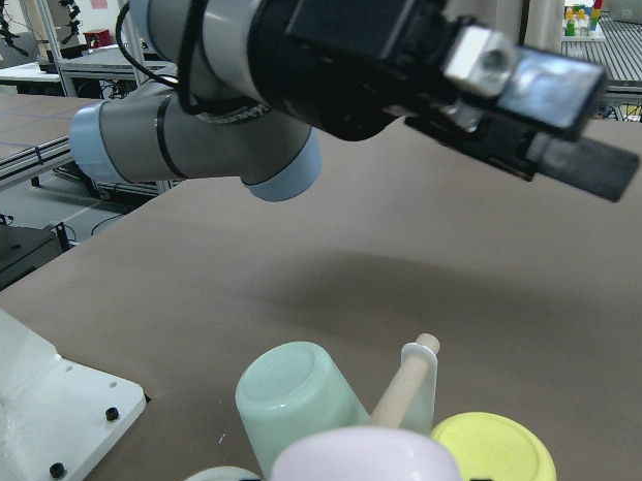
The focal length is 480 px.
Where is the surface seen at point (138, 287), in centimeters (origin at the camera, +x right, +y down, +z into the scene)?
(-23.9, 6.2, 62.8)

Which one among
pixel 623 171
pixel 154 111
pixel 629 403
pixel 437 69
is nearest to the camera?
pixel 437 69

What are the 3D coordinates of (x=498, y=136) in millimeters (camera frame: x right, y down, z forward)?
(92, -54, 247)

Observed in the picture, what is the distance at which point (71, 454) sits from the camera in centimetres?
39.8

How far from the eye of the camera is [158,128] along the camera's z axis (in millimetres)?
340

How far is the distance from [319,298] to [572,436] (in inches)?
11.64

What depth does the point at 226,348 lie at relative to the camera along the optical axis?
1.702ft

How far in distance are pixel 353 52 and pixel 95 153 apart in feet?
0.839

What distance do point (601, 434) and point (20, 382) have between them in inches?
20.84

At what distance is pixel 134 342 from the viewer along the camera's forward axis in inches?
21.07

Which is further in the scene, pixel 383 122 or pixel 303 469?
pixel 383 122

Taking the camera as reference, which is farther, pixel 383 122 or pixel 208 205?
pixel 208 205

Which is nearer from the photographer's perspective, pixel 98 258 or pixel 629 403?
pixel 629 403

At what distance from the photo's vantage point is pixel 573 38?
88.36 inches

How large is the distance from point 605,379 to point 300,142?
364 millimetres

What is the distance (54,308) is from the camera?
1.959 feet

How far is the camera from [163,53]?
28.5 centimetres

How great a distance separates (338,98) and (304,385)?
0.469ft

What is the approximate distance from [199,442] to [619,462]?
0.345 m

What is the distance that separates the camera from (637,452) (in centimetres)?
38.3

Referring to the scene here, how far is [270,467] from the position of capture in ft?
0.814

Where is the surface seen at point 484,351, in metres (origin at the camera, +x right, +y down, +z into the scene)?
(0.168, 0.114, 0.492)

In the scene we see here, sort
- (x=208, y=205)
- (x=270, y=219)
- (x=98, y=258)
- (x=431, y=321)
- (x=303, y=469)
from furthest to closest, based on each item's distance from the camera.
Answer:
1. (x=208, y=205)
2. (x=270, y=219)
3. (x=98, y=258)
4. (x=431, y=321)
5. (x=303, y=469)
